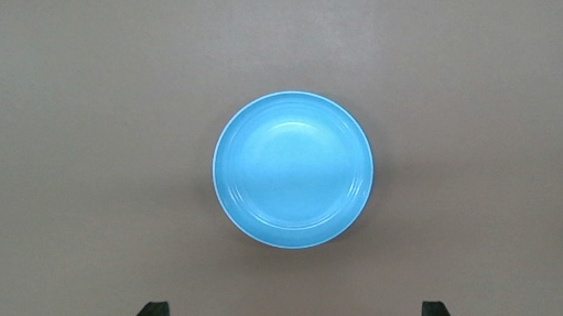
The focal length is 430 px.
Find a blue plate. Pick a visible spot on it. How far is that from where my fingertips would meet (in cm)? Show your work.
Where the fingertips would meet: pixel (297, 311), depth ≈ 16.4 cm
Blue plate: pixel (292, 159), depth ≈ 54.4 cm
Ahead = object depth - fingertip depth = 54.4 - 16.4 = 38.0 cm
Right of the fingertips ≈ -3.0 cm
Down from the fingertips ≈ -5.1 cm
Straight-line distance = sqrt(ahead^2 + right^2 + down^2) = sqrt(38.0^2 + (-3.0)^2 + (-5.1)^2) = 38.5 cm
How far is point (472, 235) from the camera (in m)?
0.57
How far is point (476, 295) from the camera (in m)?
0.59
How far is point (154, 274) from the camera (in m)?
0.56
